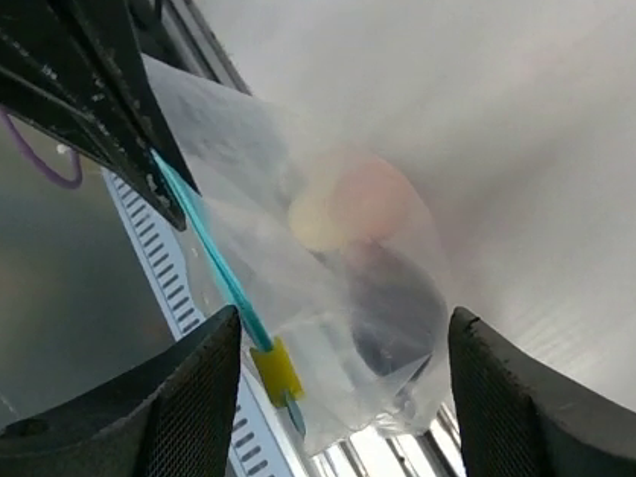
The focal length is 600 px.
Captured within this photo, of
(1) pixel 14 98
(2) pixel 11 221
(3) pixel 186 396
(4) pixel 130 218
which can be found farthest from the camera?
(2) pixel 11 221

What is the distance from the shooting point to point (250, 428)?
0.441 m

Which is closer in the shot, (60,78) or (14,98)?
(60,78)

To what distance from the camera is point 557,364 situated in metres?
0.362

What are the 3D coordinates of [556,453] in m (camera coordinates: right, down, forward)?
(0.032, 0.029, 0.076)

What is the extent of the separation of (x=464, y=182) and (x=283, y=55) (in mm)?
210

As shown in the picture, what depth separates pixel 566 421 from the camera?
78 millimetres

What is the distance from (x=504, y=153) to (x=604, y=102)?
7.2 cm

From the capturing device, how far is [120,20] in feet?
0.586

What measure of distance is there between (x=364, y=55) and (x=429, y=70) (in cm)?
6.1

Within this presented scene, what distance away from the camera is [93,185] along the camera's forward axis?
589 mm

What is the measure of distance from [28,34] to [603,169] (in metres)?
0.341

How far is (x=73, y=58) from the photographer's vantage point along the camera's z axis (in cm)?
17.6

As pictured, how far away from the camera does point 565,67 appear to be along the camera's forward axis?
41.5 cm

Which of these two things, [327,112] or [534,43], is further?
[327,112]

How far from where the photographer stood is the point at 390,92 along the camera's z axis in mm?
473

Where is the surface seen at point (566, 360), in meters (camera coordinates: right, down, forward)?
(0.155, 0.076, 0.360)

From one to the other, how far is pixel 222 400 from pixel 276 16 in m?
0.493

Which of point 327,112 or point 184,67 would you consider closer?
point 327,112

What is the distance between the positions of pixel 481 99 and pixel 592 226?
12.4 centimetres

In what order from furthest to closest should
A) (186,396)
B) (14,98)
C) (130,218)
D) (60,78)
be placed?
1. (130,218)
2. (14,98)
3. (60,78)
4. (186,396)

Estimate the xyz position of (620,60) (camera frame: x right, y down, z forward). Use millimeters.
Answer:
(204, -120, 399)

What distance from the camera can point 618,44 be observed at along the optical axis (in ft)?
1.320
